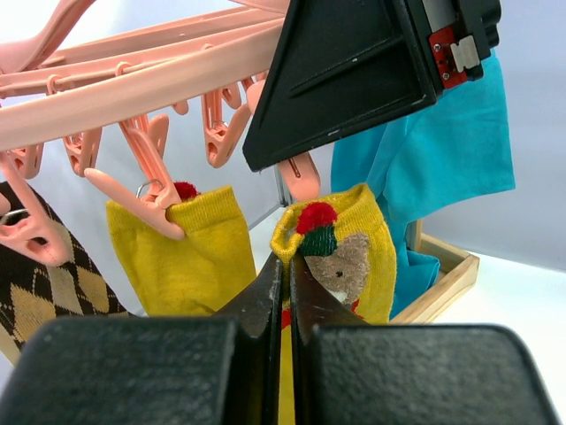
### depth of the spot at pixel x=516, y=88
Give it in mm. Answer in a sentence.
The image puts the spot at pixel x=516, y=88 at a depth of 523 millimeters.

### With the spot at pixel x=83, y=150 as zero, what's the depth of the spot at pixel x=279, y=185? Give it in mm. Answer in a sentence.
The range offset of the spot at pixel x=279, y=185 beyond the spot at pixel x=83, y=150 is 731 millimeters.

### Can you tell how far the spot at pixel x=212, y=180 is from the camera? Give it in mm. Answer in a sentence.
In this image, the depth of the spot at pixel x=212, y=180 is roughly 723 millimeters.

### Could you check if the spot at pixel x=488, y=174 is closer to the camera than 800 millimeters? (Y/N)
Y

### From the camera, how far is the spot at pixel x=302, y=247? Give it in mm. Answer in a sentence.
The spot at pixel x=302, y=247 is at a depth of 140 millimeters.

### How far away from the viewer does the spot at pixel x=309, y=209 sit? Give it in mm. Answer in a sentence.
The spot at pixel x=309, y=209 is at a depth of 140 millimeters.

